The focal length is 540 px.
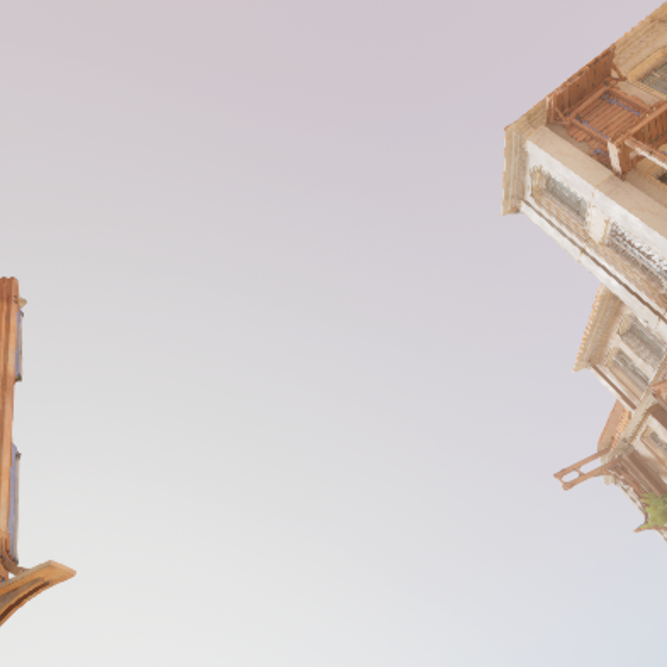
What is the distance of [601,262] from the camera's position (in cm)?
2133

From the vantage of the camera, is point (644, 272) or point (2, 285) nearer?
point (2, 285)

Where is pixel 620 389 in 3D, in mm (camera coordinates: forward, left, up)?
(29268, -13775, -3093)

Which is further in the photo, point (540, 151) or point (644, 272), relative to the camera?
point (540, 151)

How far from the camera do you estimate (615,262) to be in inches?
819

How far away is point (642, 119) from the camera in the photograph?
1860cm

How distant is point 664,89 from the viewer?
2132 centimetres

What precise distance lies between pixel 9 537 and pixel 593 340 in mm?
29715

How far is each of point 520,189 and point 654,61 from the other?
549cm

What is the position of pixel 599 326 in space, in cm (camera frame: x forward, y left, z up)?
(2891, -1252, 0)

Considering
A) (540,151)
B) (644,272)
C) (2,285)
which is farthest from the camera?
(540,151)

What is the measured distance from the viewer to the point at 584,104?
21622 mm

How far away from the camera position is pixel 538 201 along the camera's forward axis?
23758 millimetres

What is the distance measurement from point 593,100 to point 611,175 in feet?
11.1

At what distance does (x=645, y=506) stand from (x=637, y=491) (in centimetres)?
82

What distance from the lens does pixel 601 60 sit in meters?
20.7

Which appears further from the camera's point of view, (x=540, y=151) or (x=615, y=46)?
(x=540, y=151)

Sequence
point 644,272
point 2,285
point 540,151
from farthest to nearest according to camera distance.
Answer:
point 540,151 → point 644,272 → point 2,285

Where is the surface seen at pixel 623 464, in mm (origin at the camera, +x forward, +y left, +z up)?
(30526, -14760, -7150)

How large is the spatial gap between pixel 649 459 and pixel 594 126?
16.0 metres

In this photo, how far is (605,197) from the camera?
64.6 feet

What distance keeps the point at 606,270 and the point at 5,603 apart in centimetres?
2147

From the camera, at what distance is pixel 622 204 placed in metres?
19.2
